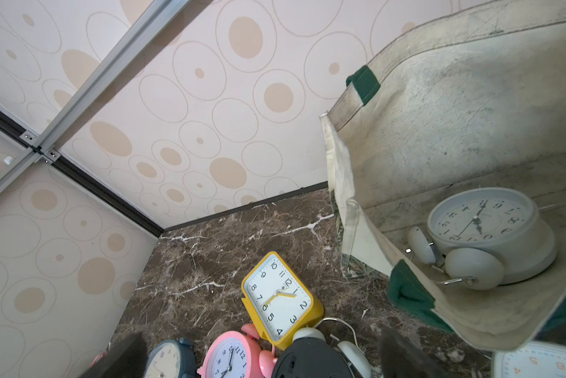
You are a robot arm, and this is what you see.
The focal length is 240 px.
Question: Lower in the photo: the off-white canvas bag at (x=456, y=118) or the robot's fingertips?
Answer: The robot's fingertips are lower in the photo.

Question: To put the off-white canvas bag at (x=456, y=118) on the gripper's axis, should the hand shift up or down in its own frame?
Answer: Go up.

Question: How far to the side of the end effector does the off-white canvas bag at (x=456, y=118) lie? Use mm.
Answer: Maybe 280 mm to the right.

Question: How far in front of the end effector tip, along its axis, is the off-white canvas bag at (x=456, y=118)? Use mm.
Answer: I'd say 303 mm.

